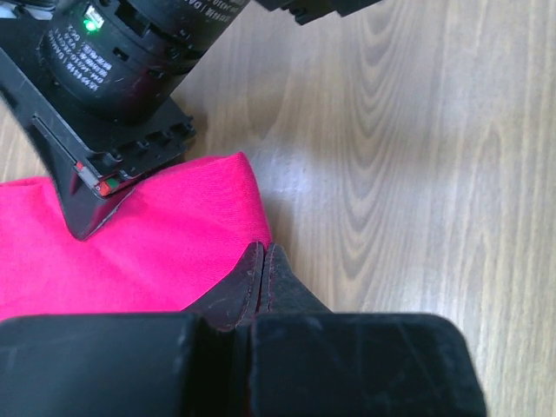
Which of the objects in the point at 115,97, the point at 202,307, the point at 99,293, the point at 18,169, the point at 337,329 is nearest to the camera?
the point at 337,329

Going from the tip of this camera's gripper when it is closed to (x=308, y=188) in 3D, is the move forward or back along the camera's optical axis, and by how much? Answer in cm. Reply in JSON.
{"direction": "forward", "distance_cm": 6.9}

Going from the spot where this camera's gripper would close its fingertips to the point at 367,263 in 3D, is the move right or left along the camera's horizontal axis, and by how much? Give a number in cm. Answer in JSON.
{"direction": "right", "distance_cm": 6.0}

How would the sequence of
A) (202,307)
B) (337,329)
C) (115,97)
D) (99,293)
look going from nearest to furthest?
(337,329) < (202,307) < (115,97) < (99,293)

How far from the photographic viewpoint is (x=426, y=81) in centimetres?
21.3

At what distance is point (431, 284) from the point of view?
206 millimetres

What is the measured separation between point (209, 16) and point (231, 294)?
0.103 m

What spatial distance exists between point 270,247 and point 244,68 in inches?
5.75

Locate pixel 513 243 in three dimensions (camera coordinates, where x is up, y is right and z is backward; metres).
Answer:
(-0.018, 0.140, -0.201)

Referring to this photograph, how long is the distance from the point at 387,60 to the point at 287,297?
0.621 feet

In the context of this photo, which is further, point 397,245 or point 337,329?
point 397,245

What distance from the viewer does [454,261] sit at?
0.672 feet

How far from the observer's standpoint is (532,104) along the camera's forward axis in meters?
0.204

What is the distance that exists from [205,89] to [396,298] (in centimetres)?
18.5

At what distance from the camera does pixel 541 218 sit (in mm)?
200

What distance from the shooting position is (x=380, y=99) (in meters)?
0.216

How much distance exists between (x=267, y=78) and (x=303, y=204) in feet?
0.289

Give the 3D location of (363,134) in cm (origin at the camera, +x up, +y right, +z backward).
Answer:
(5.0, 5.3, -21.6)

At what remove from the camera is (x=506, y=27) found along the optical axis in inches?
8.20

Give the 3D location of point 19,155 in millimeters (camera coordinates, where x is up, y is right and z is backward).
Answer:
(42, -193, -248)

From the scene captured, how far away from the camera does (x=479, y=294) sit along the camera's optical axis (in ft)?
0.663

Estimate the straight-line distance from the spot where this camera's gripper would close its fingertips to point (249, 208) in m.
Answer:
0.023

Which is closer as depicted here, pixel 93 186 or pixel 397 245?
pixel 93 186

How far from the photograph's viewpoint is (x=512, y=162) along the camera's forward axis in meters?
0.204

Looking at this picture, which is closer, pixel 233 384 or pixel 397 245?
pixel 233 384

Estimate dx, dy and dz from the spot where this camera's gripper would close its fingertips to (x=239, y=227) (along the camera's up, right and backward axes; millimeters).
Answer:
(10, -14, -14)

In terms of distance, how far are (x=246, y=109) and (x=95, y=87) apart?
10.0 cm
